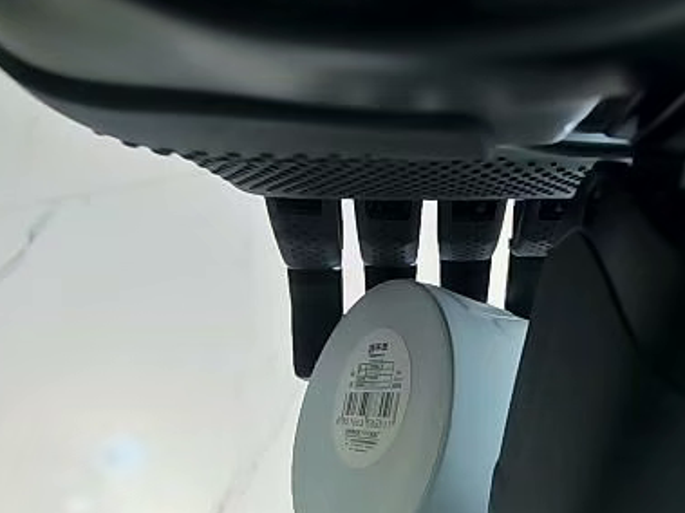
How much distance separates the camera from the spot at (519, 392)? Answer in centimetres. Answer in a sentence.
The camera sees the spot at (519, 392) at a depth of 8.0 centimetres.
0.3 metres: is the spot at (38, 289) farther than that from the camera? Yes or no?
Yes.
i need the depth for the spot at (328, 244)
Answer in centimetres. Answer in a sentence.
Measured from the camera, the spot at (328, 244) is 16.1 centimetres away.
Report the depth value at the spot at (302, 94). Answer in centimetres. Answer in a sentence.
The spot at (302, 94) sits 6.5 centimetres from the camera.
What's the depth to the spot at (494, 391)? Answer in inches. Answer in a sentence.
Along the camera's viewing axis, the spot at (494, 391) is 4.0 inches out.
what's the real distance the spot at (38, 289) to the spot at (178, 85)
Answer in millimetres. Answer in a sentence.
The vector from the spot at (38, 289) to the spot at (178, 85) has a length of 792 millimetres.
